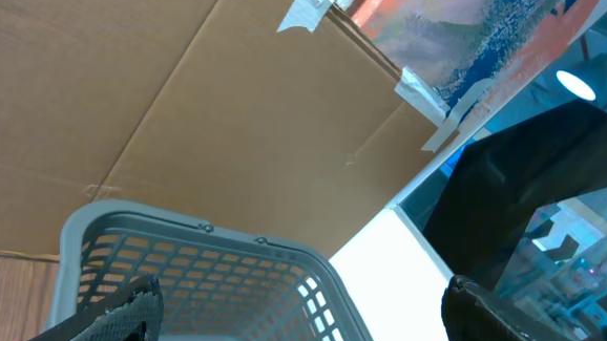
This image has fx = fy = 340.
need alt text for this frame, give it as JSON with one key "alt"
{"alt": "Tilted wrist-camera view of a grey plastic basket in front of brown cardboard, with strips of tape and a colourful surface at the top right and dark gripper fingers at the bottom edge"}
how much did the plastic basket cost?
can't tell from the photo
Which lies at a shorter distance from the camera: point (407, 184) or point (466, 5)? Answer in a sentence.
Point (466, 5) is closer.
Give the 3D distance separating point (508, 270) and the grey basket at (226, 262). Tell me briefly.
~55 cm
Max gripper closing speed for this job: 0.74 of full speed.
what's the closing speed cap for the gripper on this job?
0.74 of full speed
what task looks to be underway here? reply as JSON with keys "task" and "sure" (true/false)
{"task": "unclear, the gripper is open near a basket and may be about to reach into it", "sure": false}
